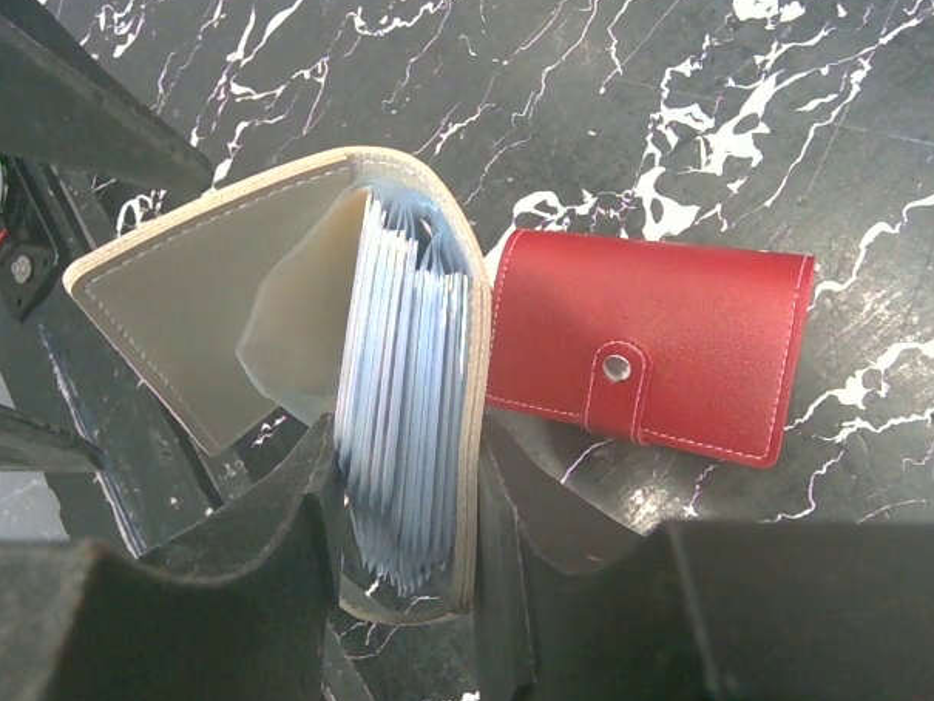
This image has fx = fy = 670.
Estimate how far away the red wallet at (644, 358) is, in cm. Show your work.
Actual size ≈ 6.9 cm
Opposite edges: (636, 442), (657, 242)
Size in pixels = sqrt((657 - 636)^2 + (442 - 242)^2) = 201 px
Depth = focal length * actual size / size in pixels = 670 * 6.9 / 201 = 23.0 cm
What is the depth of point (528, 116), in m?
0.29
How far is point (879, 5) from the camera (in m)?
0.23
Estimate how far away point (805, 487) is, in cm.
22.8
